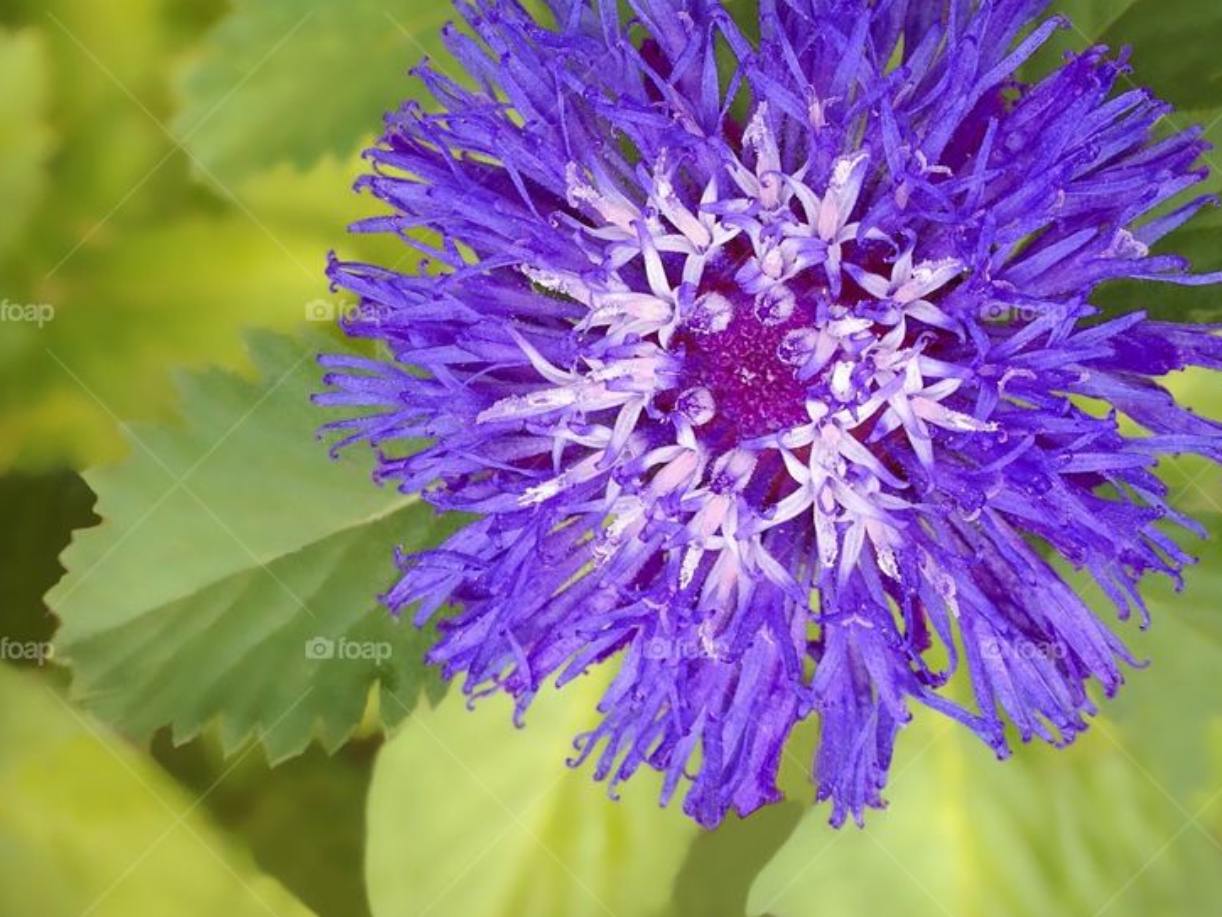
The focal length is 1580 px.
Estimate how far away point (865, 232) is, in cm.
4.9
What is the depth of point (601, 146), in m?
0.052
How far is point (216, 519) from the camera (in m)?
0.068
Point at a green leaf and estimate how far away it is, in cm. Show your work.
Pixel: (242, 573)
Edges: (228, 748), (262, 336)
Size in the image = √((262 − 228)² + (748 − 336)²) = 413 px
Actual size ≈ 1.8 cm
Distance = focal length × actual size ÷ size in the image = 1580 × 1.8 ÷ 413 = 6.9 cm
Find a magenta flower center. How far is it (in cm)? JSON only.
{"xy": [743, 367], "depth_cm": 5.1}
